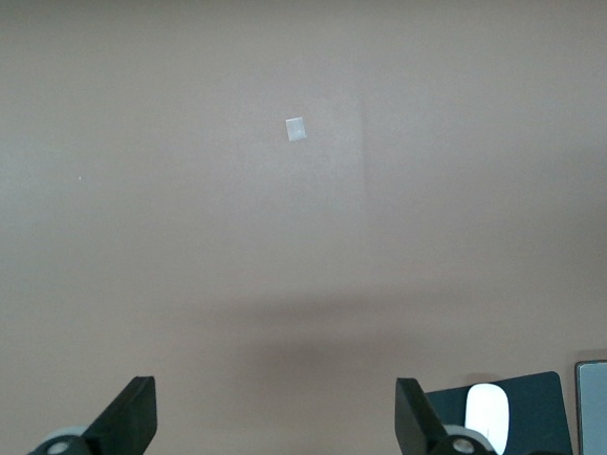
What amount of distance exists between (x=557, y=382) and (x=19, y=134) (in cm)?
86.2

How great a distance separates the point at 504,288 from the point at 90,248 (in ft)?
1.99

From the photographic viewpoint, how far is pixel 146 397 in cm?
14.1

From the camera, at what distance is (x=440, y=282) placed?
1.891 ft

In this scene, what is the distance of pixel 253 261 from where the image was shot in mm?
591

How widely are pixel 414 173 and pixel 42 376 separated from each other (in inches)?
25.31

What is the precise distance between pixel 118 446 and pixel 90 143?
572mm

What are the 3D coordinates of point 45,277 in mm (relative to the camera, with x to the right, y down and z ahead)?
(-393, 76, 611)

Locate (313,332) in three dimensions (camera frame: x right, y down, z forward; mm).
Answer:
(15, 154, 592)

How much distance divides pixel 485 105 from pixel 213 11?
40.1 centimetres

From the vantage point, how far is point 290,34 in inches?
22.30

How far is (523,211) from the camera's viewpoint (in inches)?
22.18

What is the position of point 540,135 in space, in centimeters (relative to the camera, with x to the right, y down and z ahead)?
(32.4, -12.6, 55.5)

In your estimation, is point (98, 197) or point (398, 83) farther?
point (98, 197)

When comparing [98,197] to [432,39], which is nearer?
[432,39]

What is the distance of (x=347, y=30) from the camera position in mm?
562

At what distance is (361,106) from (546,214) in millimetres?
298

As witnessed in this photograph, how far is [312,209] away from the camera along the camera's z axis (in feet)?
1.91

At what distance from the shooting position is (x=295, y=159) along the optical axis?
0.58 meters

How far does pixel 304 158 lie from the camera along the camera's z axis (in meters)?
0.58
